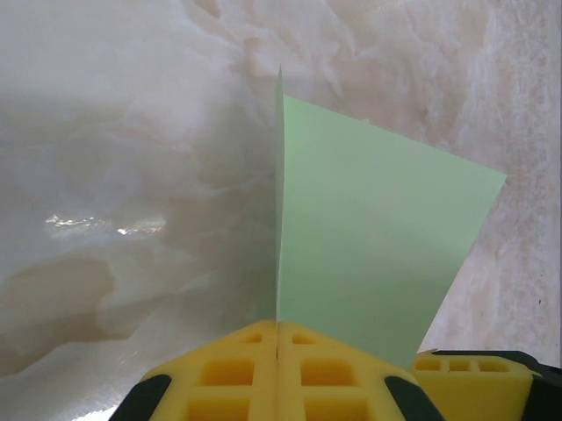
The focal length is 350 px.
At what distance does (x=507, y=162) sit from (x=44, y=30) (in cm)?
36.6

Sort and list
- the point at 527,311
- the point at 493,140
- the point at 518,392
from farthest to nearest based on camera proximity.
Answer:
the point at 527,311 > the point at 493,140 > the point at 518,392

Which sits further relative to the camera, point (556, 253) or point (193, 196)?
point (556, 253)

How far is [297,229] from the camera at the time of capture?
12.1cm

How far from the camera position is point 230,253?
0.411 ft

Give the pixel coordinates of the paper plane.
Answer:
[369,237]

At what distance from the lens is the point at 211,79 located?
119 mm

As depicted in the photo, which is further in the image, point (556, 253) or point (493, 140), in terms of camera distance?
point (556, 253)

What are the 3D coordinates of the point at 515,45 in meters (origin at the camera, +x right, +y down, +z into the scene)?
(0.237, -0.166, 0.336)

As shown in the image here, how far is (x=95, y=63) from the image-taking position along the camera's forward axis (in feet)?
0.314

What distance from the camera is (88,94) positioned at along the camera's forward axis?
0.095m

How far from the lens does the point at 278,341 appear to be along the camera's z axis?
78mm

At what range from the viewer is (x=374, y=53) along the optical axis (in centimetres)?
18.1

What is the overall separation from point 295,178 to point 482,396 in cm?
10.0

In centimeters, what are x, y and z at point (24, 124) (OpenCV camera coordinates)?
(-6.3, -2.2, 8.6)

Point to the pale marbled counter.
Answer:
(105, 132)

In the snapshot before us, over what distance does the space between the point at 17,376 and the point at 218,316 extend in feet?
0.190

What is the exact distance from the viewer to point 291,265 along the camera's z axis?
12.0cm

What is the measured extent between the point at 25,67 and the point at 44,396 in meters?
0.084
